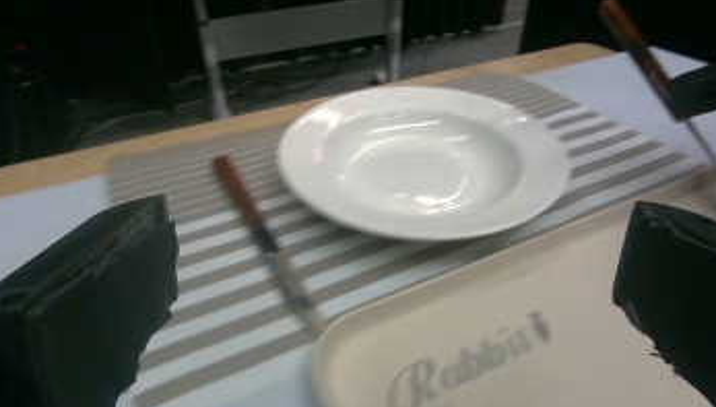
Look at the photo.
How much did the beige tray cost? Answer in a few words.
Can't tell from the photo
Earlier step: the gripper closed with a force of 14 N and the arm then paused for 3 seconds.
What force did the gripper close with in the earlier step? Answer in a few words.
14 N
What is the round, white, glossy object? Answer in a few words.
A shallow bowl or plate
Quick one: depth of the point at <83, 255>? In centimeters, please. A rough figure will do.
7
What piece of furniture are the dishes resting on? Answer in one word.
Table
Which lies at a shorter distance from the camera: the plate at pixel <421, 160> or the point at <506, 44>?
plate at pixel <421, 160>
